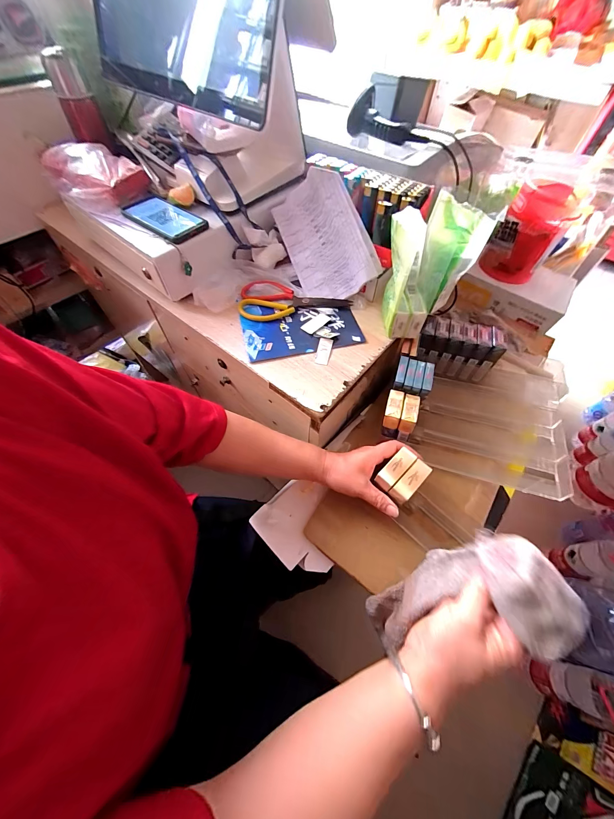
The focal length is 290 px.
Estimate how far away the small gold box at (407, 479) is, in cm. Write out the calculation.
Opposite edges: (427, 464), (393, 501)
Real size across the view ≈ 6.6 cm
Size in pixels = √((427 - 393)² + (501 - 464)²) = 50 px
Depth = focal length × real size / size in pixels = 290 × 6.6 / 50 = 38.3 cm
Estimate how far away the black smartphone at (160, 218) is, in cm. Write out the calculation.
Opposite edges: (122, 209), (208, 228)
Real size across the view ≈ 15.0 cm
Size in pixels = √((208 - 122)² + (228 - 209)²) = 88 px
Depth = focal length × real size / size in pixels = 290 × 15.0 / 88 = 49.4 cm
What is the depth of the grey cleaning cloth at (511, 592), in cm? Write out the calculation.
Opposite edges: (366, 605), (590, 615)
Real size across the view ≈ 25.2 cm
Size in pixels = √((590 - 366)² + (615 - 605)²) = 224 px
Depth = focal length × real size / size in pixels = 290 × 25.2 / 224 = 32.6 cm
